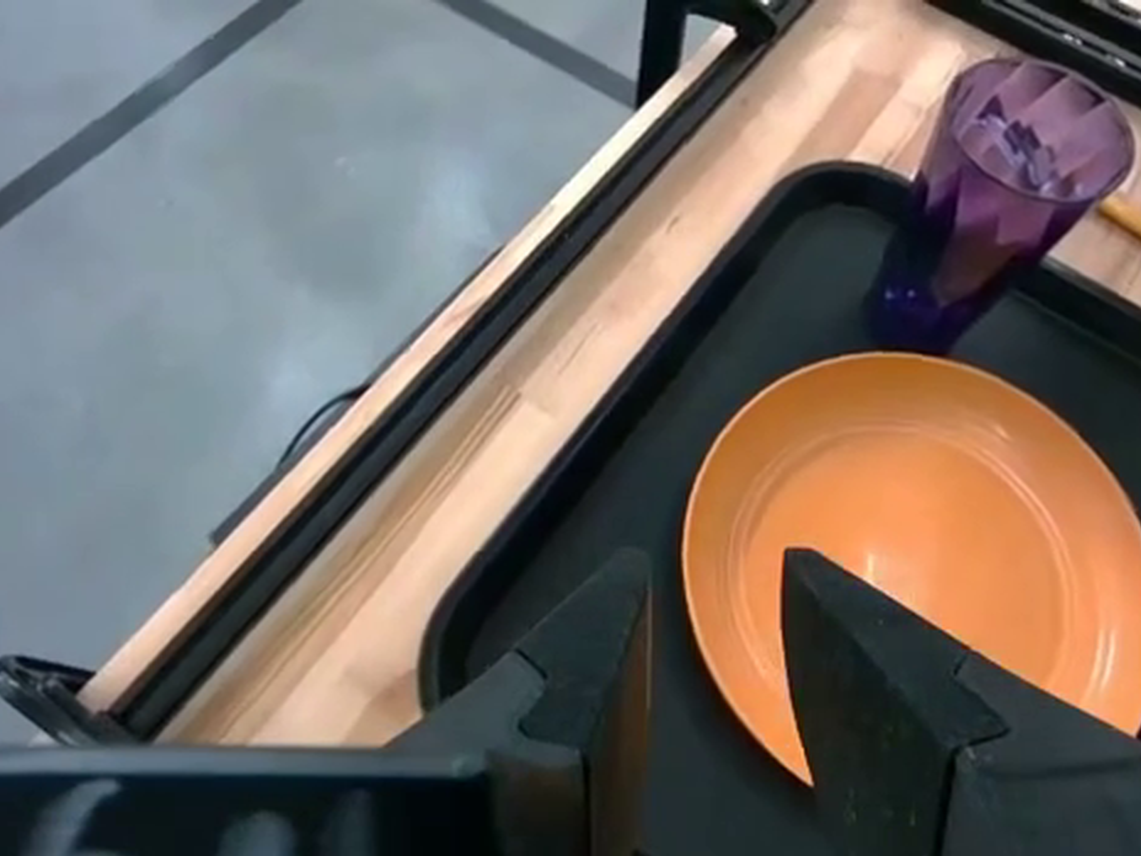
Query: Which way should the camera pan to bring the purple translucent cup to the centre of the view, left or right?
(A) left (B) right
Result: (B)
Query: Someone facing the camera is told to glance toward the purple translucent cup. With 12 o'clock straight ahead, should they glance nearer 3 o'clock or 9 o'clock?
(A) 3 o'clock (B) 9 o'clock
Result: (B)
